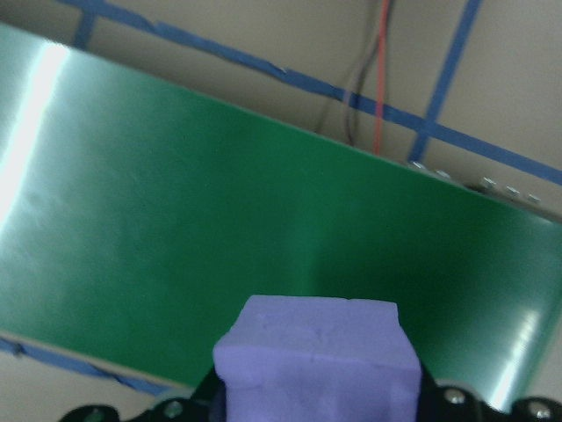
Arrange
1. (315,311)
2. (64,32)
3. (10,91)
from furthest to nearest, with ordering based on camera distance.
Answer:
(64,32)
(10,91)
(315,311)

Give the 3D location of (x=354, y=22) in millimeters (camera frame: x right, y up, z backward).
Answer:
(49, 132, -285)

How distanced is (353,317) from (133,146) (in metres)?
0.138

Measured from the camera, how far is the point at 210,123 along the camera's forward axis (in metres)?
0.208

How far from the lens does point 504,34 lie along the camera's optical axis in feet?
0.970

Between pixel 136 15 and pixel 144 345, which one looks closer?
pixel 144 345

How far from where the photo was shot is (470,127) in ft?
0.983

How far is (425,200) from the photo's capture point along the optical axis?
0.711 feet

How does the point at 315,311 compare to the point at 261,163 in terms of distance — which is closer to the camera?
the point at 315,311

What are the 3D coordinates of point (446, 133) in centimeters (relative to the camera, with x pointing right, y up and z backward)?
(11.8, 5.6, -29.7)

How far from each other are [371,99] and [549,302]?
17.0 centimetres

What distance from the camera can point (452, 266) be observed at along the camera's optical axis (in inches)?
8.71

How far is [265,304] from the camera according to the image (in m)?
0.157

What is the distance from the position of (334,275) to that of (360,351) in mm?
91

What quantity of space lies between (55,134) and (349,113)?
0.185 metres

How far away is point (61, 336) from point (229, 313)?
8.9 centimetres

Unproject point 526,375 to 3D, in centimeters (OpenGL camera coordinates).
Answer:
(13.9, -9.5, -23.3)

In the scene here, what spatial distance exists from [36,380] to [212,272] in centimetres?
18.8

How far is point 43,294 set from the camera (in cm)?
21.1

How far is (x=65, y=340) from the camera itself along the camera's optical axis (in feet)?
0.702

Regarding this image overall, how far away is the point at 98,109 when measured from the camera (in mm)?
204

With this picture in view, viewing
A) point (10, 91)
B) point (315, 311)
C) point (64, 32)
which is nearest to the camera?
point (315, 311)
